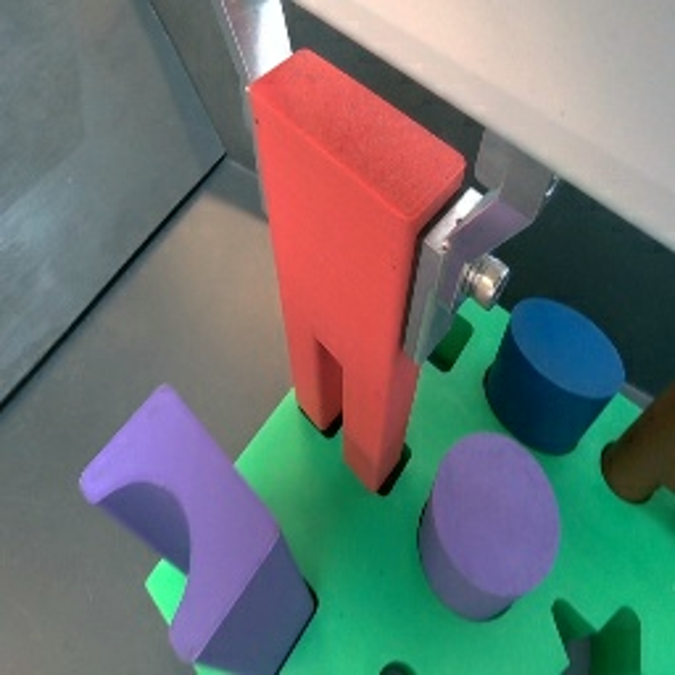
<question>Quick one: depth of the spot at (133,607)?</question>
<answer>25.2 cm</answer>
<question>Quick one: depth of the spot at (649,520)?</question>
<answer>20.5 cm</answer>
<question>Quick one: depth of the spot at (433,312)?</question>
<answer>11.8 cm</answer>
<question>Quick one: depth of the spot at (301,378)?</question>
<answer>21.4 cm</answer>
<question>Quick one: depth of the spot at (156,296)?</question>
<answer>35.6 cm</answer>
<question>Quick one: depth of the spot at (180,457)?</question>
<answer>12.9 cm</answer>
